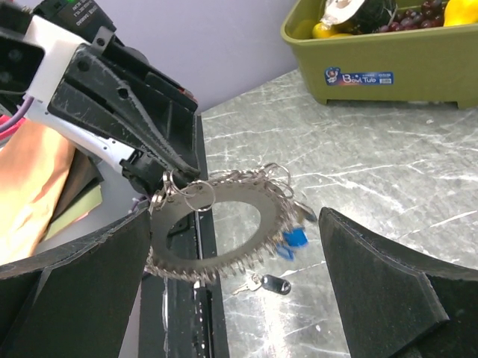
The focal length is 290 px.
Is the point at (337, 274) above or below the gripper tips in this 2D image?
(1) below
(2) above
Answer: 1
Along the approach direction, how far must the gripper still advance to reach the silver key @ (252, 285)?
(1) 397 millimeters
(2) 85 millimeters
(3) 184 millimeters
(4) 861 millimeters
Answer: 2
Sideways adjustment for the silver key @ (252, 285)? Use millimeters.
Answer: Right 18 millimeters
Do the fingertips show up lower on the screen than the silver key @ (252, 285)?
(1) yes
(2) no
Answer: 2
